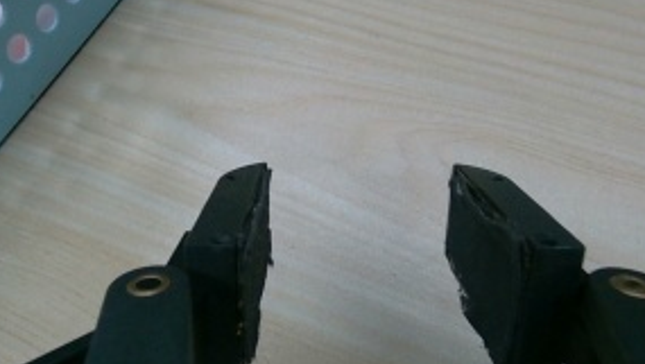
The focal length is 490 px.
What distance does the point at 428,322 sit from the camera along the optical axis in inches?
5.38

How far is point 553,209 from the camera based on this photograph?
0.151 metres

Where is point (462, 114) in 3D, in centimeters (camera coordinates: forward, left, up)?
(16.9, -4.8, 2.3)

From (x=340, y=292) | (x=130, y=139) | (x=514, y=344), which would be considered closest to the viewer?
(x=514, y=344)

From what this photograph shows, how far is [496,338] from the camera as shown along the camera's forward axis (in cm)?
8.0

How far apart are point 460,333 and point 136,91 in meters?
0.136

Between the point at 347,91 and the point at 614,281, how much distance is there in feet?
0.391

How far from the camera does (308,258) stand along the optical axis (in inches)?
5.76

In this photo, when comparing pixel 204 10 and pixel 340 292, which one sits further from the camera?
pixel 204 10

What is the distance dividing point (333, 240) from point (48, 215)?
0.092m

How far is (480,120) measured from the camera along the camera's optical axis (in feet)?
0.548

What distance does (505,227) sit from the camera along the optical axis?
77 mm

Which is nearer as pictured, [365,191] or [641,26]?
[365,191]

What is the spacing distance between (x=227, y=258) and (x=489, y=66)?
14.0 cm

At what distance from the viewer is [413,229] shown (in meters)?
0.150

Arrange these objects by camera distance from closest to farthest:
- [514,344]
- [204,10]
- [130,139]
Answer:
[514,344]
[130,139]
[204,10]

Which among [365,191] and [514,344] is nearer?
[514,344]

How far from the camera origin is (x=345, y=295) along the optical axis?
0.462ft

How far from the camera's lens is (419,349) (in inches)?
5.25

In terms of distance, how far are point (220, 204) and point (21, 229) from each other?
0.105 m

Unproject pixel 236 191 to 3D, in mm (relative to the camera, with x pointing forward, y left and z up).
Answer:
(90, 16, -2)

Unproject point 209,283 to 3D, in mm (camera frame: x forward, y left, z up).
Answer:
(73, 17, -15)

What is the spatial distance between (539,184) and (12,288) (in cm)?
16.4
